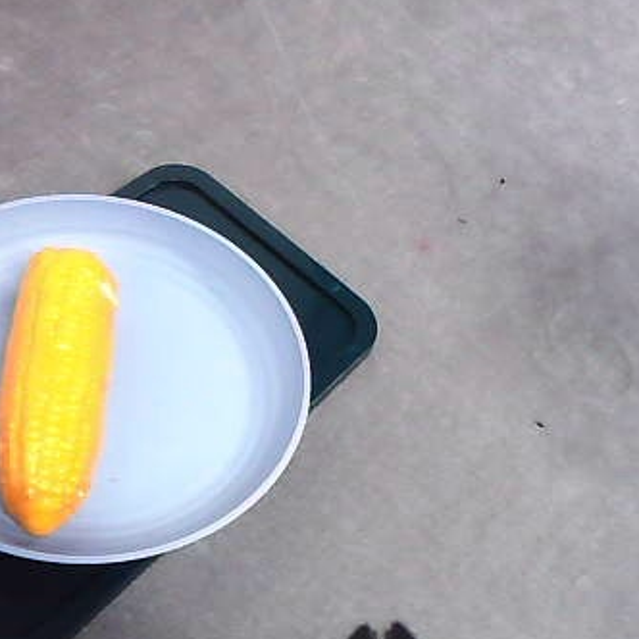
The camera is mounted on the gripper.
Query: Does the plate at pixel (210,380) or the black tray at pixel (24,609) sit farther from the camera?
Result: the plate
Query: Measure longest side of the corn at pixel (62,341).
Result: 0.137 metres
